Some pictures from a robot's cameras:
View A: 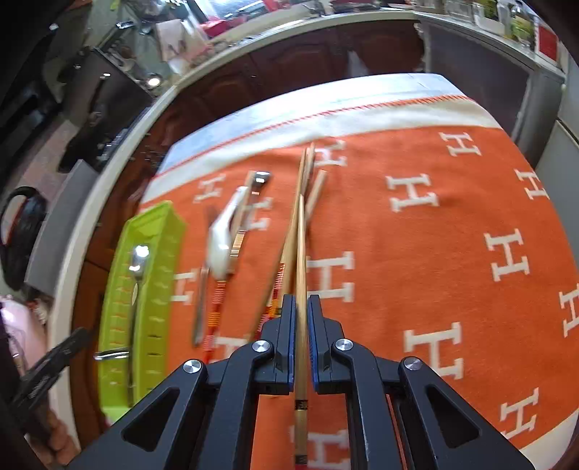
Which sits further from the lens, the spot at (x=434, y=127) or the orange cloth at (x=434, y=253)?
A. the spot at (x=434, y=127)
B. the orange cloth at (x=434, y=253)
A
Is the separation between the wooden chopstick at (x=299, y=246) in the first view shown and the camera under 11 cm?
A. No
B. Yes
A
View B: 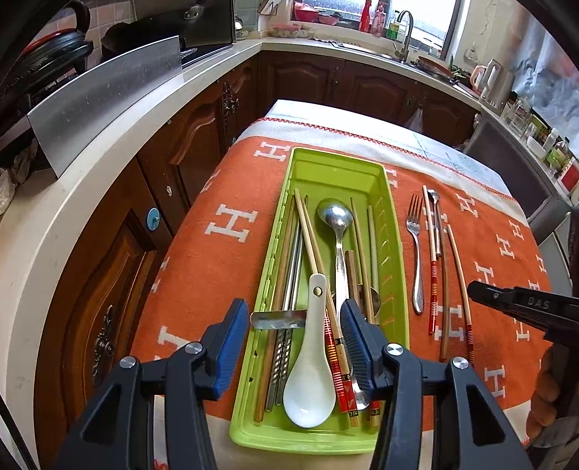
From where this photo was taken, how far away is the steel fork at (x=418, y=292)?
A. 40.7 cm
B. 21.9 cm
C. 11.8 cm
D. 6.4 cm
B
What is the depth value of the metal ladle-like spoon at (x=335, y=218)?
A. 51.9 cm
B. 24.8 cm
B
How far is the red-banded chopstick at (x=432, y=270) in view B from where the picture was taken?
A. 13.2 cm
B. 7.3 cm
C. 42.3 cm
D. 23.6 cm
D
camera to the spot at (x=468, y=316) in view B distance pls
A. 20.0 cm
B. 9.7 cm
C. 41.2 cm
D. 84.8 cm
A
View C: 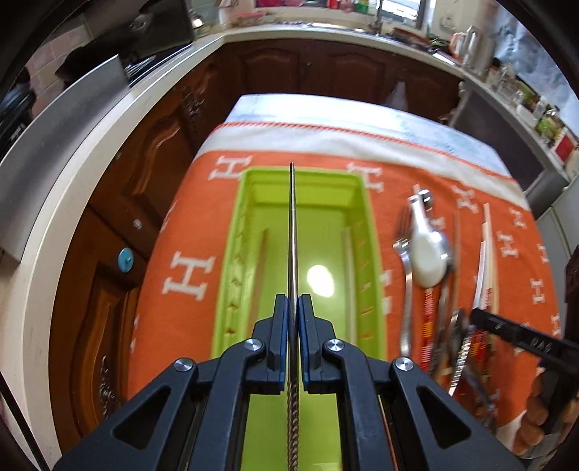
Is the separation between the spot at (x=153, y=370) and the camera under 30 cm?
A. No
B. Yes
B
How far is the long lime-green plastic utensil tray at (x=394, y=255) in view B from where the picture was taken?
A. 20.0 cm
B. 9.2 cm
A
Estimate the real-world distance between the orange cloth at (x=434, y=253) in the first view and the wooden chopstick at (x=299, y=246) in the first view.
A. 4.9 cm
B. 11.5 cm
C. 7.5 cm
B
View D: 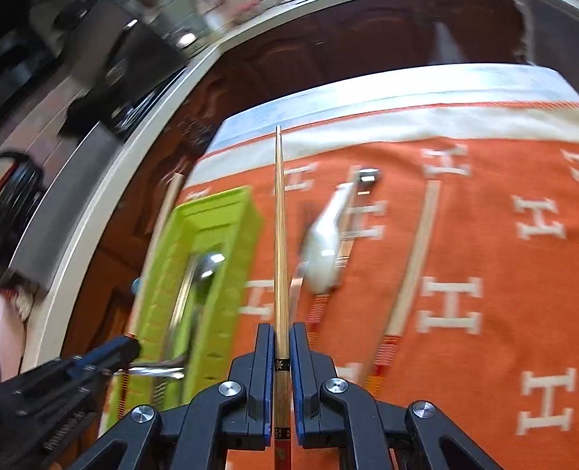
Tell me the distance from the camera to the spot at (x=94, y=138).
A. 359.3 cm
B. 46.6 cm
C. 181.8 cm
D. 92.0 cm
B
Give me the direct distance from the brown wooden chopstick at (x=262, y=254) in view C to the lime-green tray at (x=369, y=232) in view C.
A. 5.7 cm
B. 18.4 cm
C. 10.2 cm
C
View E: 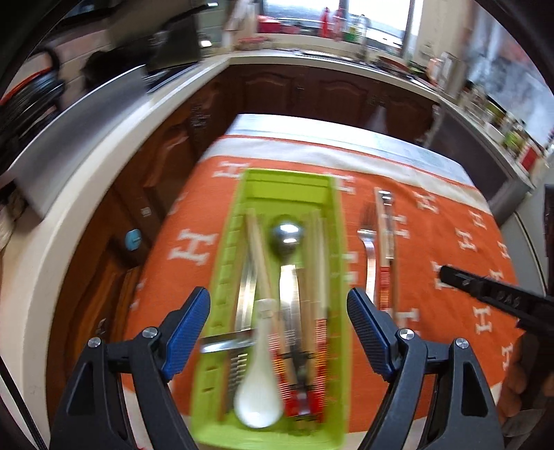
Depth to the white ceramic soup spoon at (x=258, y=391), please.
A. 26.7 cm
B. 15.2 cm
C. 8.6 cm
B
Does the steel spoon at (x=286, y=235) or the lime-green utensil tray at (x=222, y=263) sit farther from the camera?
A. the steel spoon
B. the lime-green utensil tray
A
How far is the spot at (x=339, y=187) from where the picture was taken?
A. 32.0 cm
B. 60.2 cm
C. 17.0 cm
A
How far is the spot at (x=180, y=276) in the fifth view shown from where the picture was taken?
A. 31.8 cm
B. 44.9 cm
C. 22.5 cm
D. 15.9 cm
C
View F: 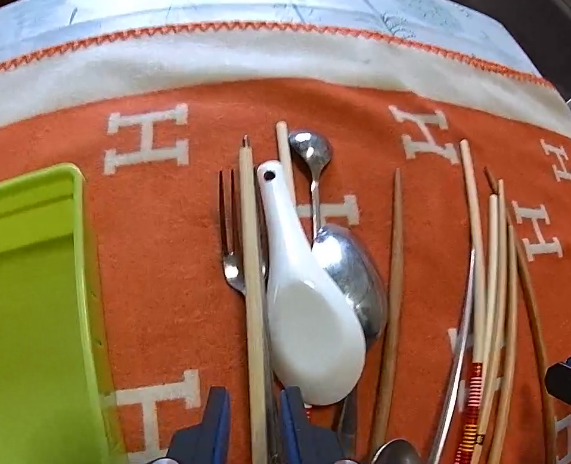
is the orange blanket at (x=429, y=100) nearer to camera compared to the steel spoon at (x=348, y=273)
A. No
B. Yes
A
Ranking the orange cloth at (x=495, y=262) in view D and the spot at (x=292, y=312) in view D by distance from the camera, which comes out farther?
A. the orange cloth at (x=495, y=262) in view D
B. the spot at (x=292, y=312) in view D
B
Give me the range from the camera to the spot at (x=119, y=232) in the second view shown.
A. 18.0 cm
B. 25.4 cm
B
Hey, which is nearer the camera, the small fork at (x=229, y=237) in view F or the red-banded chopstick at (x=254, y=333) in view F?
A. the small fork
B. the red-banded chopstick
B
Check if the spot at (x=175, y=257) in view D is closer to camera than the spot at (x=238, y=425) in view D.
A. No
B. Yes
A
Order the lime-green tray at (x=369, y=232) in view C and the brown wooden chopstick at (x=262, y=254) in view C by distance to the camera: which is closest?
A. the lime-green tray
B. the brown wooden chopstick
A
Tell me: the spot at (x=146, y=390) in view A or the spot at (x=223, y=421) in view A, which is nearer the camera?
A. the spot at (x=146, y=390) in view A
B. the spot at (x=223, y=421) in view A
B
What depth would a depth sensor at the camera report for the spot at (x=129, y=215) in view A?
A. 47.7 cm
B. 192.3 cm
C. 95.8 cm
A
